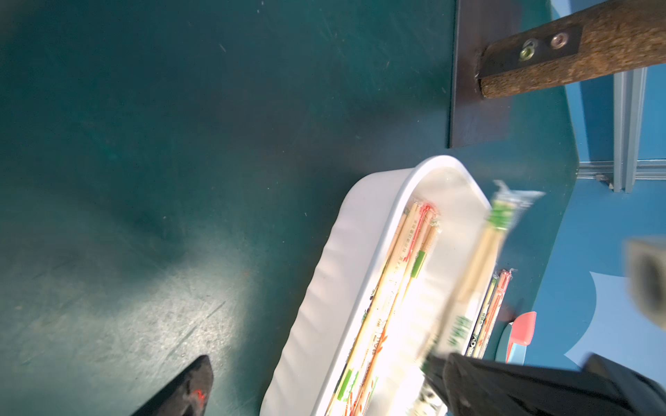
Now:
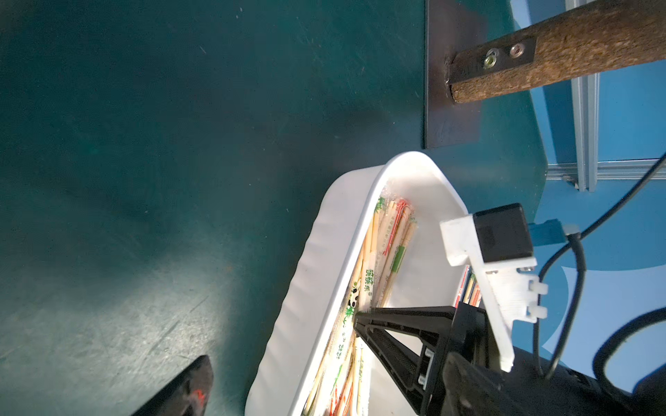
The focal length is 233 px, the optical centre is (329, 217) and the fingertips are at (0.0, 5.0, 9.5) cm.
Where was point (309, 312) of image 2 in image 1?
[328, 324]
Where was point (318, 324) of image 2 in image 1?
[339, 331]
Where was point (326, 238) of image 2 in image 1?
[344, 244]
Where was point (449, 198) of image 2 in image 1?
[476, 202]
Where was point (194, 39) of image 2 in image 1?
[214, 37]
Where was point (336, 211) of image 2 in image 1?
[357, 215]
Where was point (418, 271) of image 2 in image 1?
[438, 278]
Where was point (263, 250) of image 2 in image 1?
[280, 255]
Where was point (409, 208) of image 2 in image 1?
[432, 212]
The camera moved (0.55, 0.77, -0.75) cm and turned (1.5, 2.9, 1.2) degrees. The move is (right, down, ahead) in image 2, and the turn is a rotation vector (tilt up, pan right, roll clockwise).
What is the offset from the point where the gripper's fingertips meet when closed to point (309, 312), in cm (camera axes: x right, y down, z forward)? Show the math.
Same point in image 1: (328, 324)
Lens distortion: small
With the camera's turn undone = (328, 324) rotated by (-1.5, -2.9, -1.2) degrees = (318, 332)
Parallax in y = 332 − 312 = 20 px
Pixels from centre = 332 − 217 = 115 px
Depth = (focal length × move down − pixels from centre × move ahead) / parallax = (233 × 0.77 − 115 × (-0.75)) / 20 = (179.41 − (-86.25)) / 20 = 265.66 / 20 = 13.3 cm
Right of the camera ≈ -1.1 cm
Down from the camera ≈ 5.1 cm
From the fingertips = (right, down, depth) − fingertips = (-1.1, 5.1, 13.3) − (0.0, 5.0, 9.5) = (-1.1, 0.1, 3.8) cm
If I closed now, would that point be between the fingertips? no
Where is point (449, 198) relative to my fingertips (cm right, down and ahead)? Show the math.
Same point in image 1: (476, 202)
Lens distortion: small
With the camera's turn undone = (476, 202) rotated by (-1.5, -2.9, -1.2) degrees = (460, 206)
Parallax in x = 460 − 449 = 11 px
Pixels from centre = 460 − 329 = 131 px
Depth = (focal length × move right − pixels from centre × move ahead) / parallax = (233 × 0.55 − 131 × (-0.75)) / 11 = (128.15 − (-98.25)) / 11 = 226.4 / 11 = 20.6 cm
Right of the camera = (x − centre x) × depth / focal length = (449 − 329) × 20.6 / 233 = 10.6 cm
Down from the camera = (y − centre y) × depth / focal length = (198 − 217) × 20.6 / 233 = -1.7 cm
From the fingertips = (right, down, depth) − fingertips = (10.6, -1.7, 20.6) − (0.0, 5.0, 9.5) = (10.6, -6.7, 11.1) cm
If I closed now, would that point be between the fingertips? no
